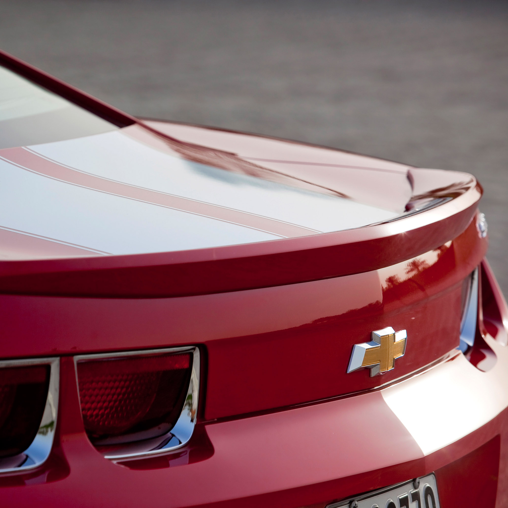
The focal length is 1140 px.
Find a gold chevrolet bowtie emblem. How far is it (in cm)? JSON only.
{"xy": [379, 352], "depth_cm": 186.4}
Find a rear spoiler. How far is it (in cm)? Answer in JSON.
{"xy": [234, 256], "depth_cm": 171.4}
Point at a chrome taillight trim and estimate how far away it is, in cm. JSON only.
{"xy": [47, 418], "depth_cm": 167.9}
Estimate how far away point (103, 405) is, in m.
1.715
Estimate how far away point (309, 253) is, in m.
1.760
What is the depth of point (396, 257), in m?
1.869
